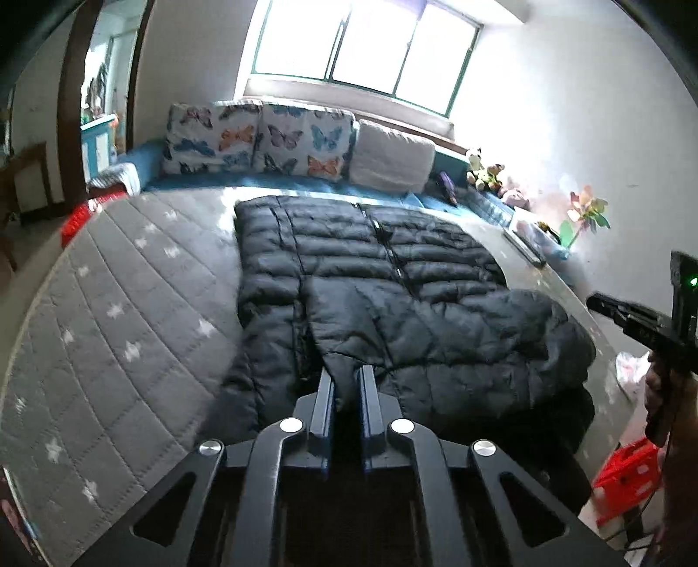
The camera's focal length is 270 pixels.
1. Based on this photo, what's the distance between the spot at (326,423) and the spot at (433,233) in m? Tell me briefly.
Looks like 0.50 m.
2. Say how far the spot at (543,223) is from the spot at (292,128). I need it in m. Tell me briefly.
Approximately 1.85 m.
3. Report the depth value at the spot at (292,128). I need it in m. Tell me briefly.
1.58 m from the camera.
